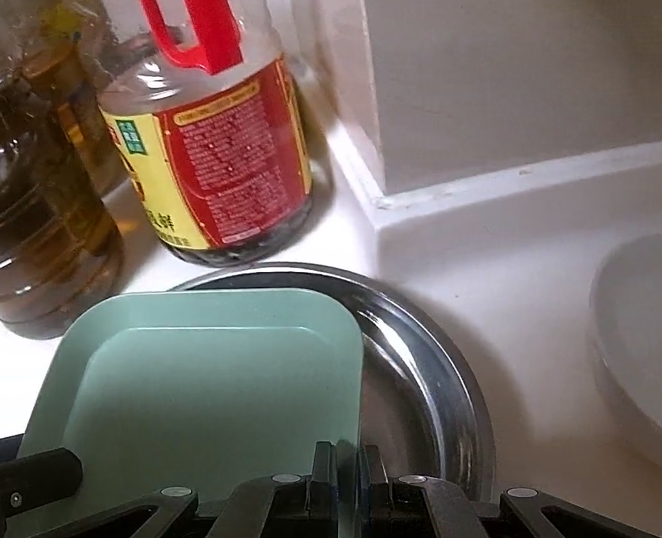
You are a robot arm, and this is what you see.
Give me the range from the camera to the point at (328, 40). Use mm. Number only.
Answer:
275
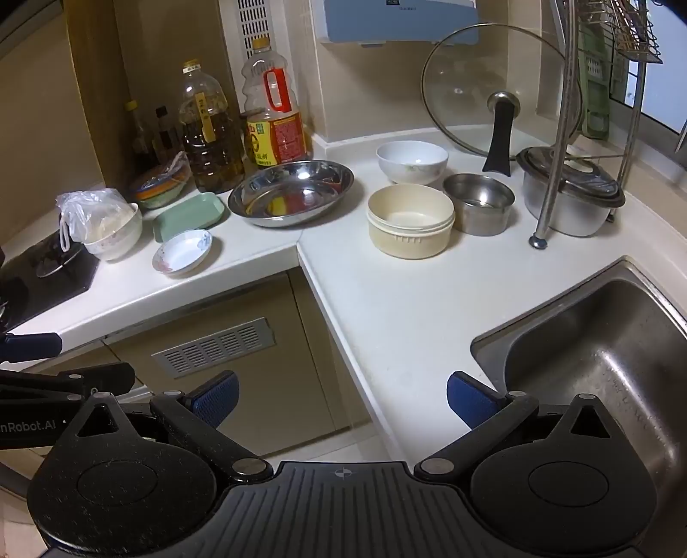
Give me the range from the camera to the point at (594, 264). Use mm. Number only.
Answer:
371
